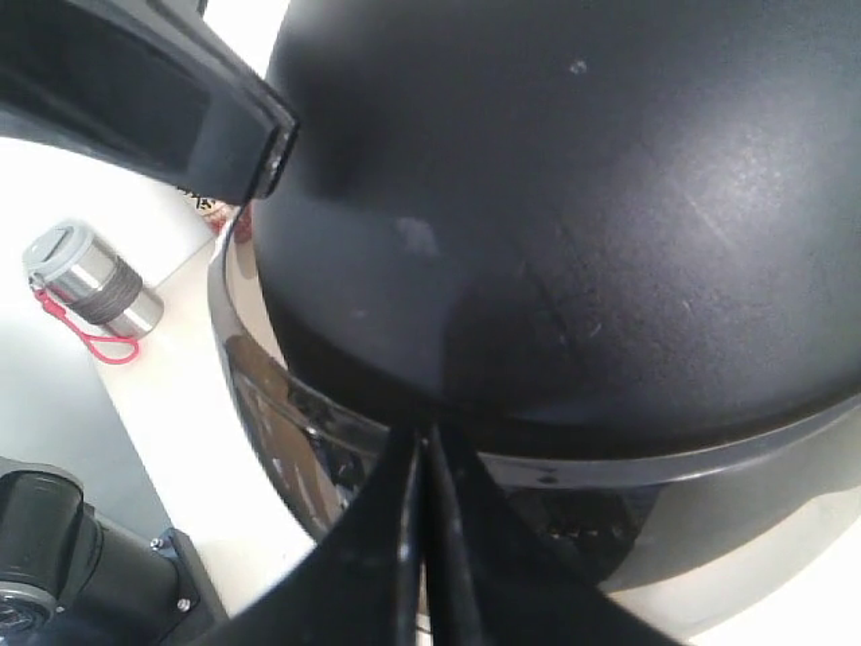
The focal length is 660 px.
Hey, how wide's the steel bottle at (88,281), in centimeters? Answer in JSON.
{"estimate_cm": 8.1}
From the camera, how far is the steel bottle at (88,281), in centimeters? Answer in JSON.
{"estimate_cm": 75.7}
